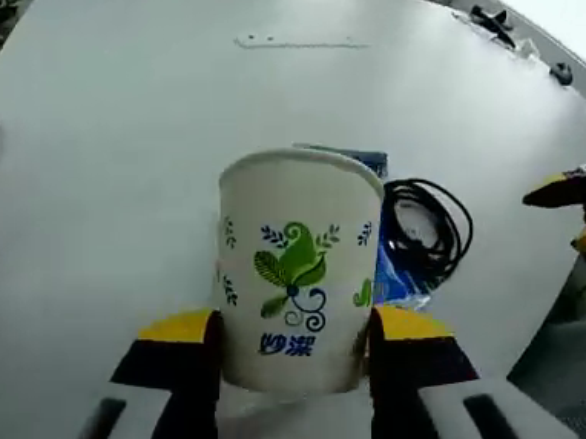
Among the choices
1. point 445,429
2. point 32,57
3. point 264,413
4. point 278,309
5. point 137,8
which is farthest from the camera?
point 137,8

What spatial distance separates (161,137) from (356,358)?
29.0cm

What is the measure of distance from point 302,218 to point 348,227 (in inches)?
0.62

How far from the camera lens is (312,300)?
96 mm

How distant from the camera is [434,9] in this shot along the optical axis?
1140mm

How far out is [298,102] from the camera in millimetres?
399

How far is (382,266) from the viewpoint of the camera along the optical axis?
234 mm

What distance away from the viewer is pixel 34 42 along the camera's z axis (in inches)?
14.64

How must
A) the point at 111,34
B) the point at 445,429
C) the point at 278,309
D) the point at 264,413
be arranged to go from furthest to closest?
the point at 111,34
the point at 264,413
the point at 278,309
the point at 445,429

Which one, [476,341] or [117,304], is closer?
[117,304]

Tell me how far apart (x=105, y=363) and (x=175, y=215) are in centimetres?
13.6

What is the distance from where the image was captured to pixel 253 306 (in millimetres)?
100

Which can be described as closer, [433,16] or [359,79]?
[359,79]

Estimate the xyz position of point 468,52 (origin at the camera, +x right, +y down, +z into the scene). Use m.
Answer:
(0.549, -0.493, 0.794)

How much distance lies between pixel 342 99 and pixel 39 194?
0.396 meters

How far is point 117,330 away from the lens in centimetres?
19.5

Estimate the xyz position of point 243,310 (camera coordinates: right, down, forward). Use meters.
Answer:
(-0.016, 0.030, 0.102)

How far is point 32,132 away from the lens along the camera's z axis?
268 mm

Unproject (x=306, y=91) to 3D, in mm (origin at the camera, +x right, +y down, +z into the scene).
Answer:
(18, -176, 421)

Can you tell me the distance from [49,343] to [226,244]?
18.3cm

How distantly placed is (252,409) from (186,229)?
149mm

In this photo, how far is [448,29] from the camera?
0.922m
